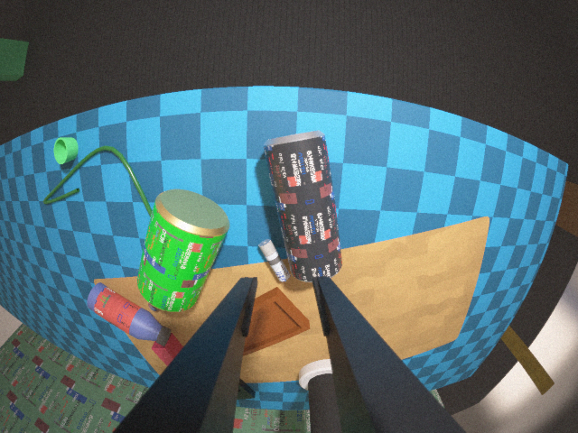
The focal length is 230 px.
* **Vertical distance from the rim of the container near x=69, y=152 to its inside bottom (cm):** 2.0
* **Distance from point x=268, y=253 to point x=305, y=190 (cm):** 9.2
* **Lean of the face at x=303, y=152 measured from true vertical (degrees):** 78
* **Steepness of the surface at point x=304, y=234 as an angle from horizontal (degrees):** 12
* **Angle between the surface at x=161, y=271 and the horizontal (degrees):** 3
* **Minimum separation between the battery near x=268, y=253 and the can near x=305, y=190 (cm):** 1.3
